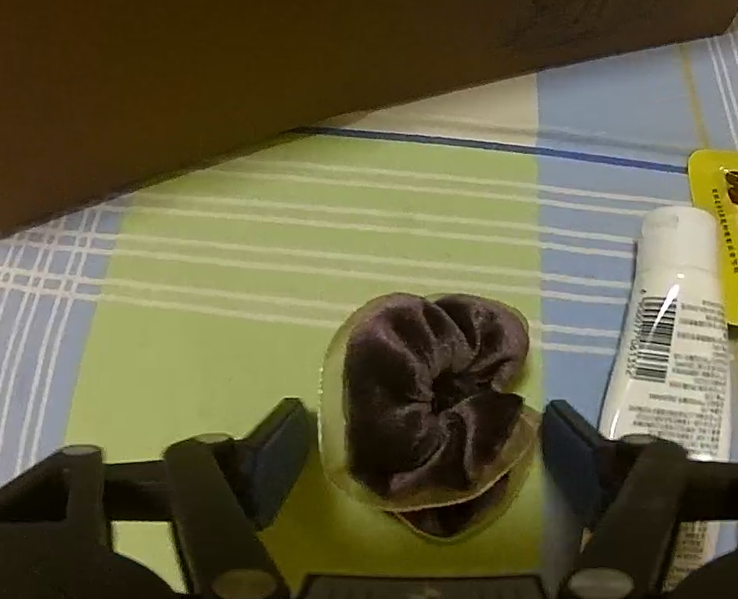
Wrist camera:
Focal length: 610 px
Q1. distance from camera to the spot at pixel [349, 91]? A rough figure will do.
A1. 21 cm

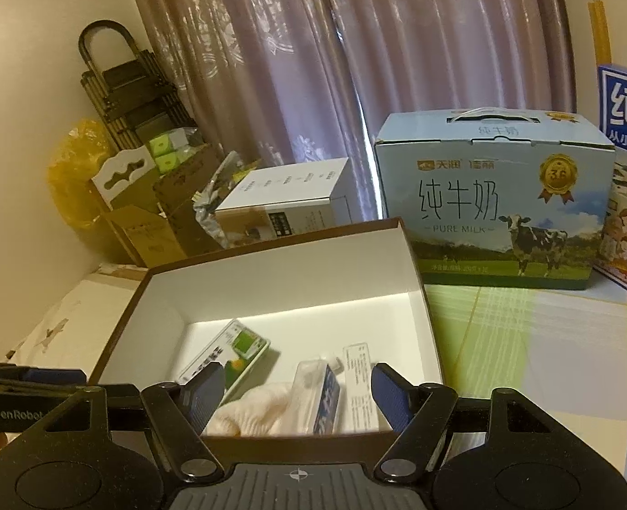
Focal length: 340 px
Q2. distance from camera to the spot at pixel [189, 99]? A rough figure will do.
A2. 164 cm

